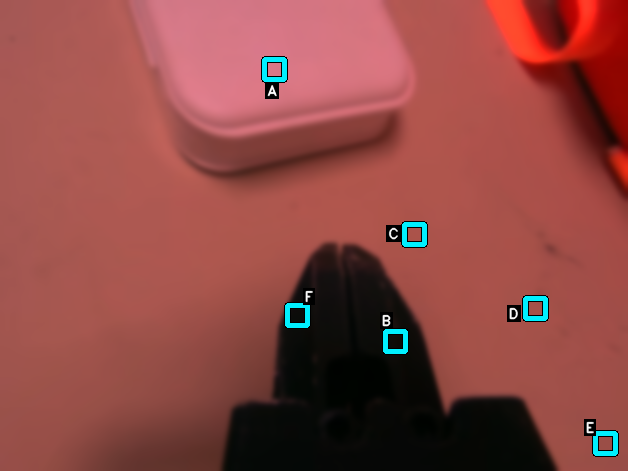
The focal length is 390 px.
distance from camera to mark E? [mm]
around 153mm
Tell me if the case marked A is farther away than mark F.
yes
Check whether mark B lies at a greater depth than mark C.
no
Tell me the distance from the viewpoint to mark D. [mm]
around 164mm
